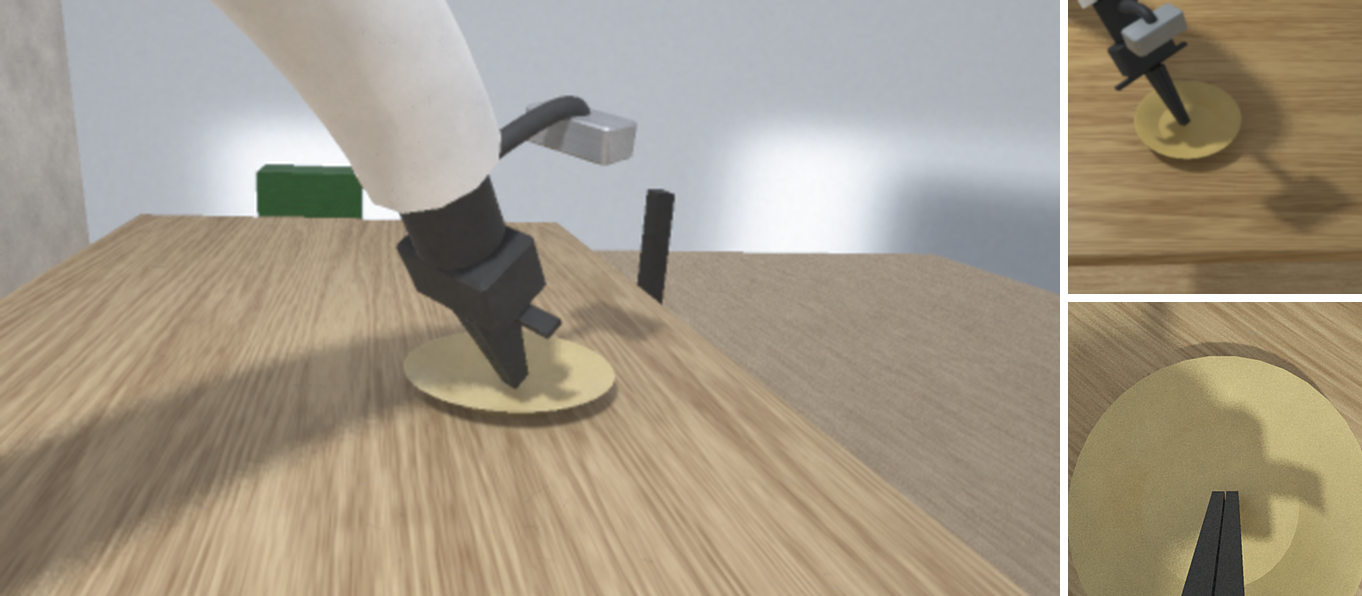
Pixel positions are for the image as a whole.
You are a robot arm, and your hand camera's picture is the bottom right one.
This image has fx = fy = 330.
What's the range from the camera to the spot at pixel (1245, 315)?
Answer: 0.19m
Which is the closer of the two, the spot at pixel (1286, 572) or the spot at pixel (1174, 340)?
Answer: the spot at pixel (1286, 572)
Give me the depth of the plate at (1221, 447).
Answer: 0.18m
